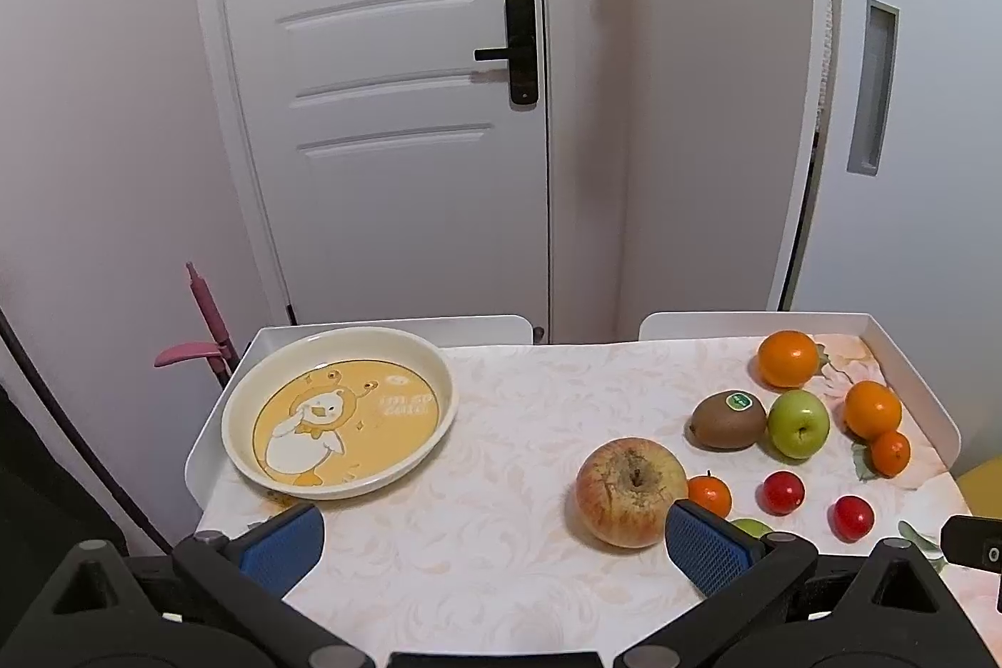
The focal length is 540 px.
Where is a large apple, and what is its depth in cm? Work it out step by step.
Position in the image: (630, 481)
Opposite edges: (600, 539), (656, 443)
Size in pixels = √((656 − 600)² + (539 − 443)²) = 111 px
Physical size ≈ 7.1 cm
Depth = focal length × physical size ÷ size in pixels = 540 × 7.1 ÷ 111 = 34.5 cm
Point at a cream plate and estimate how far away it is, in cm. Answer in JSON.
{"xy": [341, 410], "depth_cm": 45.6}
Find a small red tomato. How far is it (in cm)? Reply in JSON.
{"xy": [853, 516], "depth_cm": 31.6}
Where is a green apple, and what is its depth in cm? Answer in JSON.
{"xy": [797, 417], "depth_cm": 36.8}
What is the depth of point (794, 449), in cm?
37.3
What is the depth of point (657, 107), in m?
0.903
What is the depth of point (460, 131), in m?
1.191
